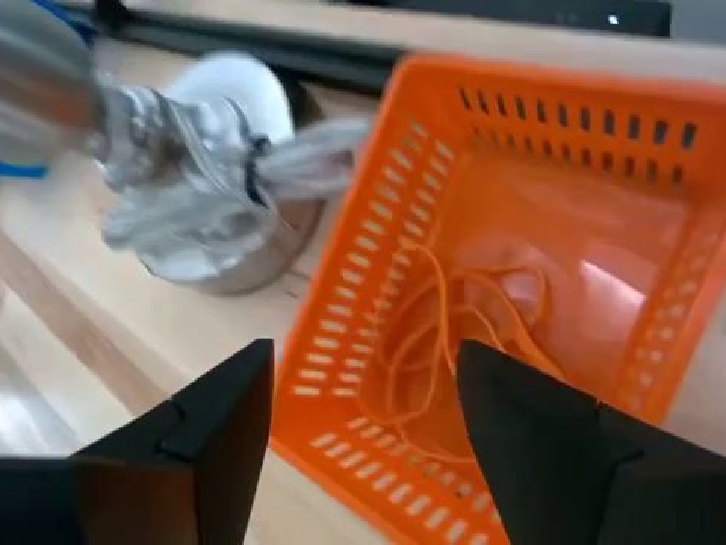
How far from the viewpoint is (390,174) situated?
0.627ft

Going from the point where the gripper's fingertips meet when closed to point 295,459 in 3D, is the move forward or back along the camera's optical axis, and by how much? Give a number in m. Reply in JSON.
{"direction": "forward", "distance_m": 0.064}

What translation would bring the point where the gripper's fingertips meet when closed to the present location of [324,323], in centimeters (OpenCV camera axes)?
(-1.6, 0.1, 8.2)

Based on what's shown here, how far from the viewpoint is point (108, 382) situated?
1.037ft

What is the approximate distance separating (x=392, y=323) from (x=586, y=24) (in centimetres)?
50.7

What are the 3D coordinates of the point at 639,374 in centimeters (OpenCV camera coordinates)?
(8.6, 3.2, 16.0)

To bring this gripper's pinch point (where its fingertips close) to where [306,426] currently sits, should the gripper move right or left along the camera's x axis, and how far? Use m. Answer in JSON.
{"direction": "left", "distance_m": 0.023}

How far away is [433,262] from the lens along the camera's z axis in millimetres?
212

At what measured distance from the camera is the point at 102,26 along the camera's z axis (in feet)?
1.128

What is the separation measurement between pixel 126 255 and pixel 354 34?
20.8 cm

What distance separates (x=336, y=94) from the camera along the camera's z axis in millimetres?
261

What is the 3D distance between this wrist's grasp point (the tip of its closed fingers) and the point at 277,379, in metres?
0.083

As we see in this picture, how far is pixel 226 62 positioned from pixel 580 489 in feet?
0.829

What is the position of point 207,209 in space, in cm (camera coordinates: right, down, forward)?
(-6.9, -2.8, 21.3)

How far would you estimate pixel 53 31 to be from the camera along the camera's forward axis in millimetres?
163

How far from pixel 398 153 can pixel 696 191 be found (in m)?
0.100

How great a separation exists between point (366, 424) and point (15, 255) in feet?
1.205

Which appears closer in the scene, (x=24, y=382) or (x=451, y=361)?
(x=451, y=361)

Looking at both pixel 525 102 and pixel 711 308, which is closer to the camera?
pixel 711 308

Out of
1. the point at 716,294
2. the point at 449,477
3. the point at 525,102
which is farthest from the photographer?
the point at 449,477

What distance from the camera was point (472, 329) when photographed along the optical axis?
0.207 metres

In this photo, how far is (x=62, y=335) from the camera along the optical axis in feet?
1.145

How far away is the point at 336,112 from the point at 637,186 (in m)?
0.145

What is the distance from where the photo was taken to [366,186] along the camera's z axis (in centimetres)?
18.3

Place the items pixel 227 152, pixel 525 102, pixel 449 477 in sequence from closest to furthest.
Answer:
pixel 525 102, pixel 449 477, pixel 227 152

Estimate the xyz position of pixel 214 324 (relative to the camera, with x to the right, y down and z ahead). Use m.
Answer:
(-0.087, 0.030, 0.279)

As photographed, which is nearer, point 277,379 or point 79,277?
point 277,379
